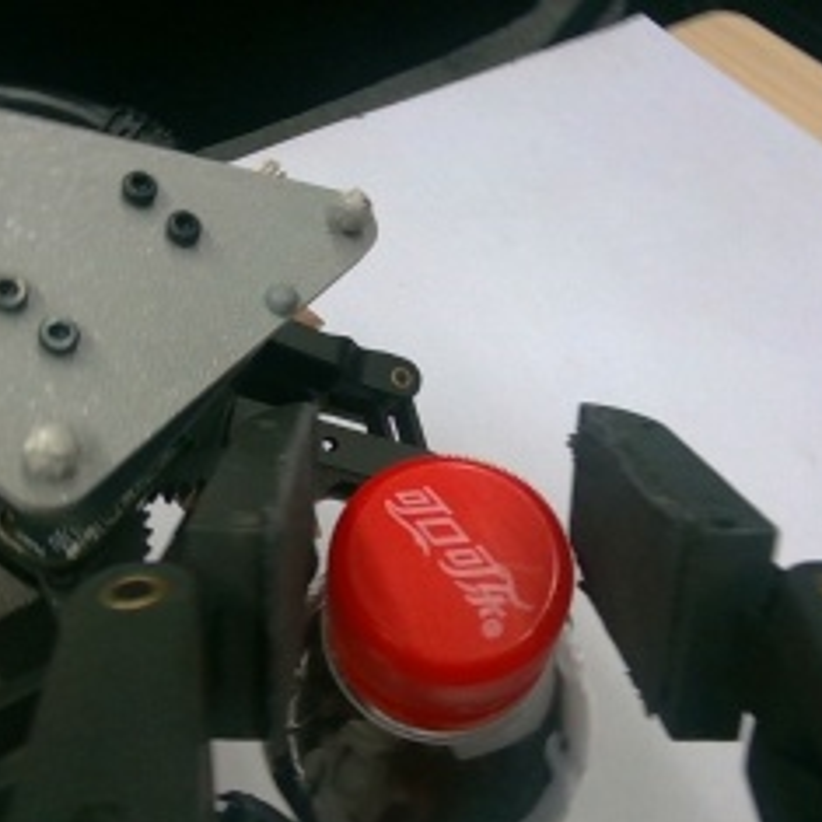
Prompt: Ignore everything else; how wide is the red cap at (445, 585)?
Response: about 2.7 centimeters

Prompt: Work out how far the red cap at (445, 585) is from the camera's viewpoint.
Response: about 8.5 centimeters

